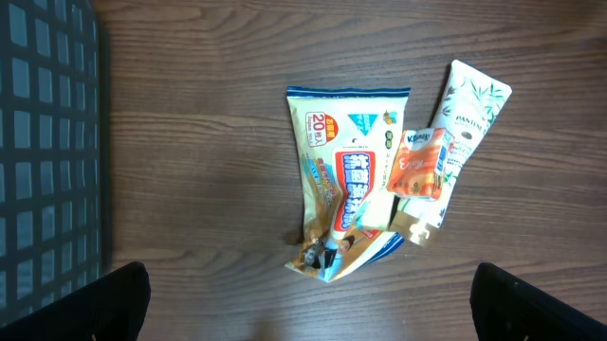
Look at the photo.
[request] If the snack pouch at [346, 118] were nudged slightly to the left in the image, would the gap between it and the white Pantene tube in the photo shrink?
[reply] no
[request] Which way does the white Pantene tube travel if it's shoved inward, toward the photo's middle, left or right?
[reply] left
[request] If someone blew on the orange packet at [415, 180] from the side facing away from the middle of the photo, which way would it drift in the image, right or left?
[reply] left
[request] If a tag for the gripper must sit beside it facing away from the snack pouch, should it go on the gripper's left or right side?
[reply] left
